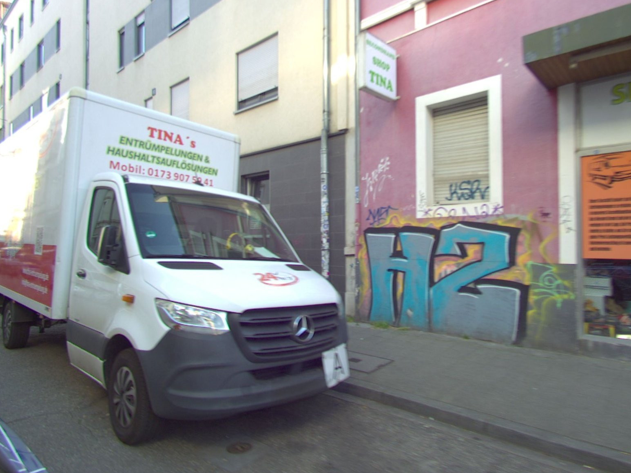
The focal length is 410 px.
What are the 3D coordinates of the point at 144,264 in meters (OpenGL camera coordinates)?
(-1.32, -0.21, -3.18)

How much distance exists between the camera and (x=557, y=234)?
4879 mm

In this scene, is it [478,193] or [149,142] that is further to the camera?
[478,193]

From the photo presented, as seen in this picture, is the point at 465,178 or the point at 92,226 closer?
the point at 92,226

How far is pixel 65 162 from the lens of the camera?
426 cm

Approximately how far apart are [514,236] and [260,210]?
329 cm

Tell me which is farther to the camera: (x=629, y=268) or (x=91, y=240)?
(x=629, y=268)

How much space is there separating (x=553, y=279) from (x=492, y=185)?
150cm

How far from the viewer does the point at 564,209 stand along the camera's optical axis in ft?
15.9

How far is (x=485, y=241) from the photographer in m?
5.46

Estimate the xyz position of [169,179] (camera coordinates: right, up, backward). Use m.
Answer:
(-1.57, 0.60, -4.42)

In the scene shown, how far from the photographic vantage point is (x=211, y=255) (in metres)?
3.62

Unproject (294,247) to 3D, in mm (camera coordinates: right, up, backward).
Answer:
(-241, -125, -4627)

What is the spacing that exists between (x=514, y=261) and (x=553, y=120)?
5.81 ft

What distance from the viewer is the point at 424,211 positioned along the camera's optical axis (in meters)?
6.11

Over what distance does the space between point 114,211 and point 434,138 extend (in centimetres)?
462

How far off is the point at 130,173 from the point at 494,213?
458 cm

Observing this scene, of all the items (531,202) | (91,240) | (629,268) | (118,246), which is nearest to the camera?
(118,246)

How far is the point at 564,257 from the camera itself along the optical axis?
4.83m

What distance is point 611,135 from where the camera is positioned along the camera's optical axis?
4.55 meters

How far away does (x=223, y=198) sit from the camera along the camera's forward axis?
14.1 feet

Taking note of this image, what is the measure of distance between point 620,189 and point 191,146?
5.11m

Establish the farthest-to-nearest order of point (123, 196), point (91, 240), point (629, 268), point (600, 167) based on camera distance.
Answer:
point (629, 268), point (600, 167), point (91, 240), point (123, 196)
